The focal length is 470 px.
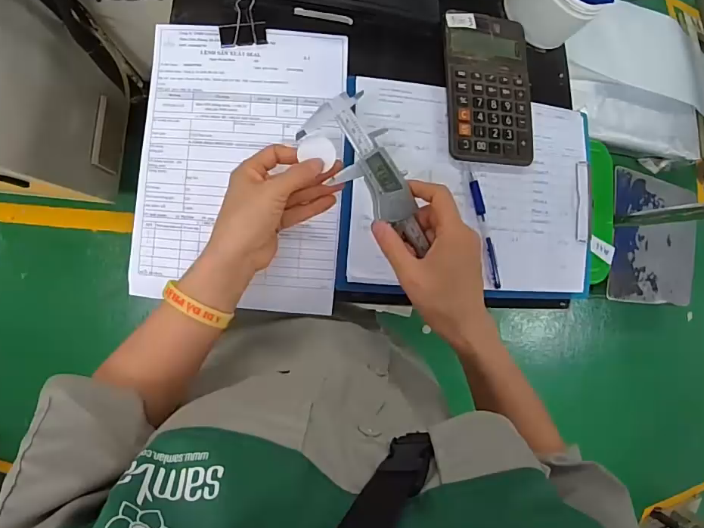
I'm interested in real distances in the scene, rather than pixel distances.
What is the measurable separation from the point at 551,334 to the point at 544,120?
1095mm

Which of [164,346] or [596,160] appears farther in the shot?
[596,160]

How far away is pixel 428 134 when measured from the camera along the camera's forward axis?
488 millimetres

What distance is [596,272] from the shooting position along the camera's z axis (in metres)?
1.00

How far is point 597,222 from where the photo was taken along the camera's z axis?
3.163ft

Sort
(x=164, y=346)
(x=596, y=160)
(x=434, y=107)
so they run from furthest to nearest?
(x=596, y=160)
(x=434, y=107)
(x=164, y=346)

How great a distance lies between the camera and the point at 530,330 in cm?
142.0

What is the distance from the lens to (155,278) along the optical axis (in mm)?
439

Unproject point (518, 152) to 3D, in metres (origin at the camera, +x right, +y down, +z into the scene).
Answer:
(0.194, -0.116, 0.495)

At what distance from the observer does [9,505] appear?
17.0 centimetres

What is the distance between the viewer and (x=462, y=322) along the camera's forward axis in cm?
36.5

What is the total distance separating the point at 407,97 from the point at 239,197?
0.24m

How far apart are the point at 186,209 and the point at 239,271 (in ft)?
0.49

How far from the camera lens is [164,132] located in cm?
43.8

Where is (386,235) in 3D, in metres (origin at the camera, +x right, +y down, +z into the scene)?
(0.029, -0.023, 0.383)

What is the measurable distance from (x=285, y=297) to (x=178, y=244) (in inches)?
4.74

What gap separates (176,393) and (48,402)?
3.90 inches

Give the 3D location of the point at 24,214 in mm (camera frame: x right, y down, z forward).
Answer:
(-921, -122, 1085)

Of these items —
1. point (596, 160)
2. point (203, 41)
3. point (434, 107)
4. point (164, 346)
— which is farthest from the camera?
point (596, 160)

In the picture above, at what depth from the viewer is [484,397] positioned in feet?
1.20

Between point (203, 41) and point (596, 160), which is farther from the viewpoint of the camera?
point (596, 160)

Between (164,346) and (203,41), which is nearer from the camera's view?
(164,346)

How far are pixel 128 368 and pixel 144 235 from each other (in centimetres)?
16.5
